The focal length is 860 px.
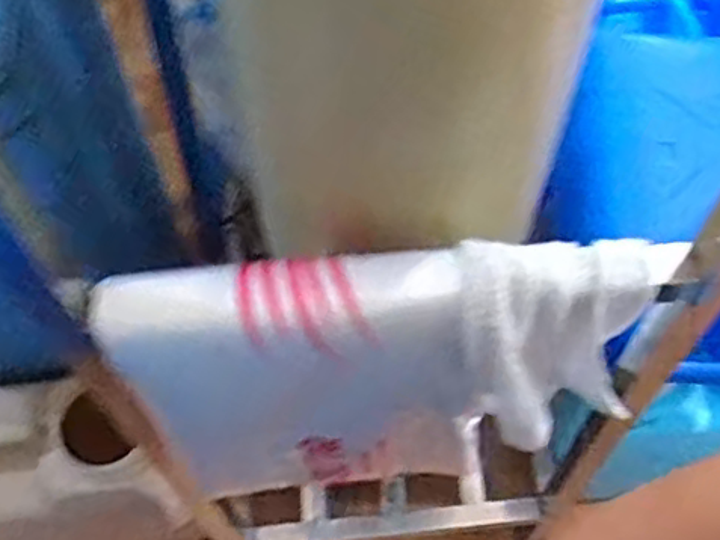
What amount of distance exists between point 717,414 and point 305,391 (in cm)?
68.3

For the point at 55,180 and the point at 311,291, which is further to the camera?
the point at 55,180

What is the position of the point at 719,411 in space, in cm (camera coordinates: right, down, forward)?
(45.3, 17.8, 106.9)

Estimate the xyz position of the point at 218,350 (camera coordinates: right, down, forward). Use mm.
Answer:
(-92, 52, 560)

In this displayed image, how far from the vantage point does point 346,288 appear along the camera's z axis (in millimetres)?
545

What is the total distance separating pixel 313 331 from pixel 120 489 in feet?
1.87

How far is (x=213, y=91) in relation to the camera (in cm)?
104.9

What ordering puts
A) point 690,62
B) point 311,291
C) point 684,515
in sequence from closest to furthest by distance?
point 684,515
point 311,291
point 690,62

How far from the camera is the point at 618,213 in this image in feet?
3.08

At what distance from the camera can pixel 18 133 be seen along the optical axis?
2.836 ft

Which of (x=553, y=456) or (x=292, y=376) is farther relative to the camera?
(x=553, y=456)

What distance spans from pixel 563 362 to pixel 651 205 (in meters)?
0.36

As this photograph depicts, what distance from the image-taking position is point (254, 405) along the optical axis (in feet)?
2.03

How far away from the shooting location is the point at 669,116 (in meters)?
0.95

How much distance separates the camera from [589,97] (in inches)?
37.78

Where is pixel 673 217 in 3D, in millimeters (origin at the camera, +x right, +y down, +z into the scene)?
(342, -57, 925)

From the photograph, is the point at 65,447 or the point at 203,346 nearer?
the point at 203,346

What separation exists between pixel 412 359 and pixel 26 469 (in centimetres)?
69.0

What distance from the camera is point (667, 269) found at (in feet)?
1.85

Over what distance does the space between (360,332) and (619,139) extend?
0.53m

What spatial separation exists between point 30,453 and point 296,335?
0.66m

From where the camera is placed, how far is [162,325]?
55.0 cm

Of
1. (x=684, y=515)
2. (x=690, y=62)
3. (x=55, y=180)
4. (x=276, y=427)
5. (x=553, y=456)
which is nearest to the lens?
(x=684, y=515)
